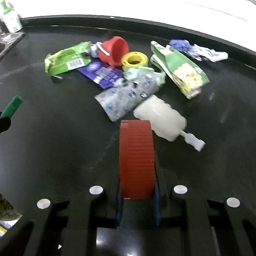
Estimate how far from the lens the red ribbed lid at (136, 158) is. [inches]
roughly 3.7 inches
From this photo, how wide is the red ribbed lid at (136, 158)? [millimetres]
roughly 20 millimetres
